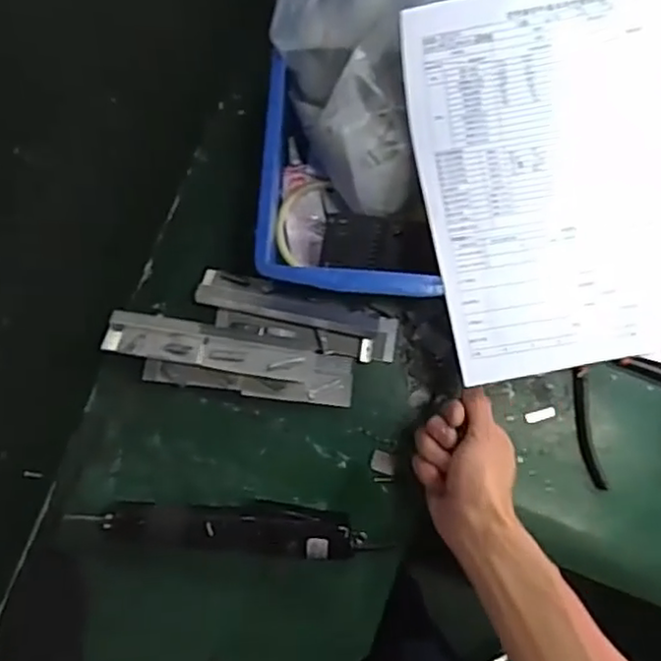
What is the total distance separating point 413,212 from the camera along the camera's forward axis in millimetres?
567

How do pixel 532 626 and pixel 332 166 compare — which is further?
pixel 332 166

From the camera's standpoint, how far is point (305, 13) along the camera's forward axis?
515mm

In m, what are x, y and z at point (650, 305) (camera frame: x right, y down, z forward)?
(0.249, -0.020, 0.522)

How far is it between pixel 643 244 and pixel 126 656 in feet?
1.768

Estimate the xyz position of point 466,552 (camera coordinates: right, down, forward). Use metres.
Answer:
(0.097, 0.158, 0.479)

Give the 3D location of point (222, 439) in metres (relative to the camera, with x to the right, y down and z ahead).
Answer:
(-0.095, 0.096, 0.592)

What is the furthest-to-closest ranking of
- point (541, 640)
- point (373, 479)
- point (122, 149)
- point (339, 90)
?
point (122, 149)
point (373, 479)
point (339, 90)
point (541, 640)

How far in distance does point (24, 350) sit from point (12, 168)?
169 mm

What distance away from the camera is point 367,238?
0.566 meters

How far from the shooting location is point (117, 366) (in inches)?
23.33

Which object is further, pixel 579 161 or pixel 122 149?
pixel 122 149

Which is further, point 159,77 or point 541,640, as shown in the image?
point 159,77

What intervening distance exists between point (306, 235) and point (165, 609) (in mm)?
343

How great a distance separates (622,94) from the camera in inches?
20.43

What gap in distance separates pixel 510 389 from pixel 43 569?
0.433 metres

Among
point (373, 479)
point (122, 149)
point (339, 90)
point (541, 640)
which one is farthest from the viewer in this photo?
point (122, 149)

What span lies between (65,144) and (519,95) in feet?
1.410

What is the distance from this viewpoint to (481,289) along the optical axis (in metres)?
0.522

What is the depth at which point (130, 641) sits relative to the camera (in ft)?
1.854

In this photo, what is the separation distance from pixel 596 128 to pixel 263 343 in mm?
321

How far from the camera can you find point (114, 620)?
0.566 meters

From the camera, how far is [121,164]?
692 mm
